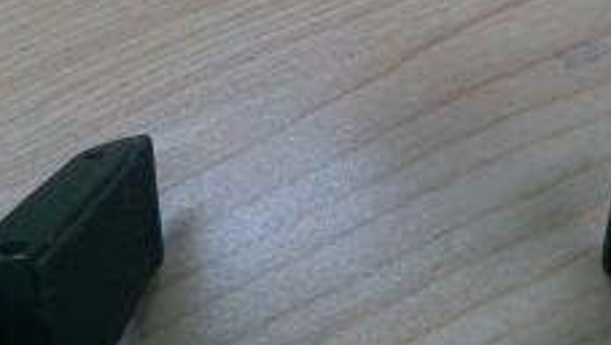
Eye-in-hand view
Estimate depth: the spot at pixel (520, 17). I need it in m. Roughly 0.125 meters
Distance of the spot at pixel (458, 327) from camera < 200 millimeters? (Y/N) Y
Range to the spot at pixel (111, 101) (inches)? Roughly 4.7 inches
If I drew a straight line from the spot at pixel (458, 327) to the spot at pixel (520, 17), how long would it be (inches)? Roughly 2.7 inches
